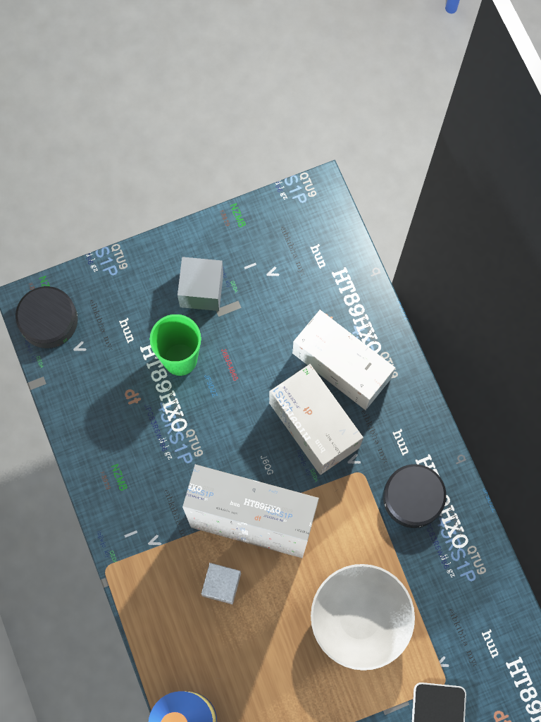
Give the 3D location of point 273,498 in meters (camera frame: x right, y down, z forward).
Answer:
(0.004, 0.170, 1.557)

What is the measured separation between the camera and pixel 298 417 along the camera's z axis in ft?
5.615

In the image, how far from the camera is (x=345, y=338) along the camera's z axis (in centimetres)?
175.1

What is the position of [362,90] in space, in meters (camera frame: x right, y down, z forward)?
(0.211, -0.619, 2.881)

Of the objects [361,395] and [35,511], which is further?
[35,511]

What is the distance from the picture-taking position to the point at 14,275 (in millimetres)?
2760

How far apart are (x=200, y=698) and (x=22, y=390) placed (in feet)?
4.282

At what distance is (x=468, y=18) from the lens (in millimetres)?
2930

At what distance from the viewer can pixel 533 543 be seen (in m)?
2.399

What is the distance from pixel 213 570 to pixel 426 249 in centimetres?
89.0

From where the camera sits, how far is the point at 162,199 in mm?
2808

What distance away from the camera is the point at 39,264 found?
276.7 centimetres

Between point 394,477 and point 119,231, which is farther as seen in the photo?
point 119,231

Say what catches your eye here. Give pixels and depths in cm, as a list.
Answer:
- box [342, 359]: 174.3 cm

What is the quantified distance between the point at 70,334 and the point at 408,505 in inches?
21.11

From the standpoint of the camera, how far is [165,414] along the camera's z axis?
5.867ft

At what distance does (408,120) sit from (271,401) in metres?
1.293
